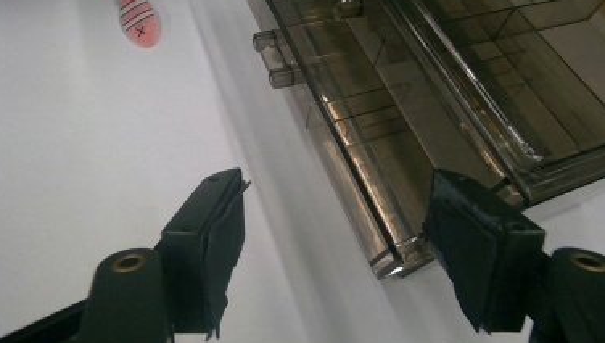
**Which is nearer to us in this shot, the spot at pixel x=358, y=327 or the spot at pixel x=489, y=237? Use a full sentence.**
Of the two, the spot at pixel x=358, y=327 and the spot at pixel x=489, y=237, the one nearest the camera is the spot at pixel x=489, y=237.

**Can you tell me which is farther away, the spot at pixel x=412, y=301 or the spot at pixel x=135, y=300? Use a full sentence.**
Between the spot at pixel x=412, y=301 and the spot at pixel x=135, y=300, the more distant from the lens is the spot at pixel x=412, y=301.

**Need the farther of the spot at pixel x=69, y=263 and the spot at pixel x=69, y=316 from the camera. Use a full sentence.**
When the spot at pixel x=69, y=263 and the spot at pixel x=69, y=316 are compared by camera distance, the farther is the spot at pixel x=69, y=263.

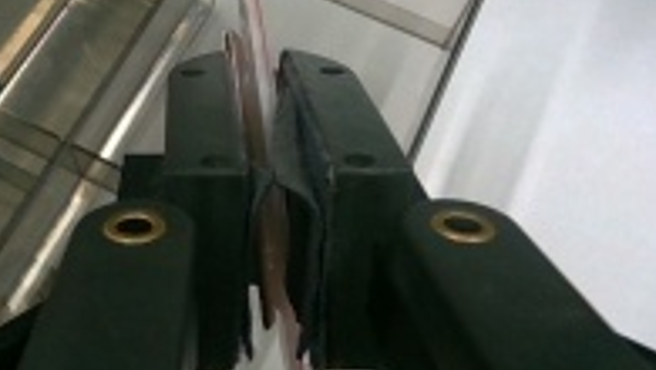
**Which is nearer to us in this shot, the spot at pixel x=418, y=95 or the spot at pixel x=496, y=230? Use a full sentence.**
Of the two, the spot at pixel x=418, y=95 and the spot at pixel x=496, y=230, the one nearest the camera is the spot at pixel x=496, y=230.

**Can you tell me which is farther away, the spot at pixel x=230, y=139 or the spot at pixel x=102, y=102? Use a full sentence.**
Between the spot at pixel x=230, y=139 and the spot at pixel x=102, y=102, the more distant from the lens is the spot at pixel x=102, y=102.

**Need the farther of the spot at pixel x=233, y=153 and the spot at pixel x=132, y=68 from the camera. Use a full sentence.**
When the spot at pixel x=233, y=153 and the spot at pixel x=132, y=68 are compared by camera distance, the farther is the spot at pixel x=132, y=68.

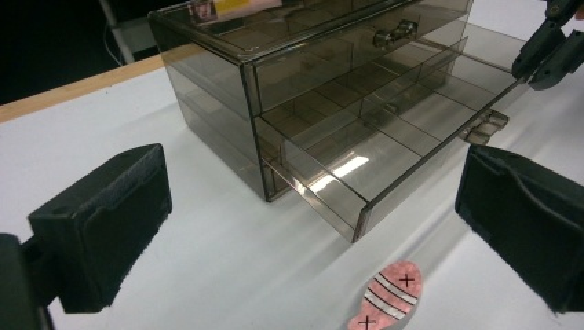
**Which is nearer to us in this shot, the spot at pixel x=86, y=25 or the spot at pixel x=361, y=81? Use a full sentence.**
Of the two, the spot at pixel x=86, y=25 and the spot at pixel x=361, y=81, the one nearest the camera is the spot at pixel x=361, y=81.

**Can you tell me which is farther away, the spot at pixel x=572, y=235 or the spot at pixel x=346, y=186? Use a full sentence.**
Between the spot at pixel x=572, y=235 and the spot at pixel x=346, y=186, the more distant from the lens is the spot at pixel x=346, y=186.

**Need the farther of the spot at pixel x=145, y=121 and the spot at pixel x=69, y=165 from the camera. Use a full sentence.**
When the spot at pixel x=145, y=121 and the spot at pixel x=69, y=165 are compared by camera distance, the farther is the spot at pixel x=145, y=121.

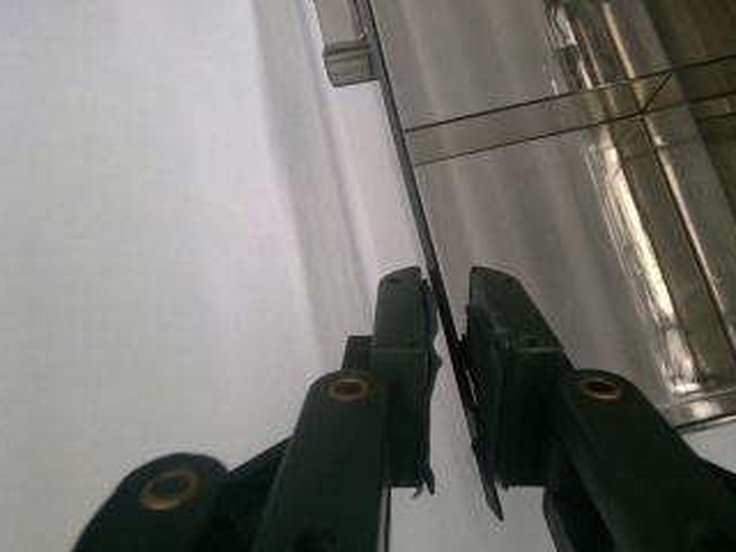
**Which is nearer to us in this shot, the spot at pixel x=507, y=394 or the spot at pixel x=330, y=148? Use a full sentence.**
Of the two, the spot at pixel x=507, y=394 and the spot at pixel x=330, y=148, the one nearest the camera is the spot at pixel x=507, y=394.

**Can you tell me which is farther away, the spot at pixel x=173, y=150 or the spot at pixel x=164, y=468? Use a full sentence.**
Between the spot at pixel x=173, y=150 and the spot at pixel x=164, y=468, the more distant from the lens is the spot at pixel x=173, y=150.

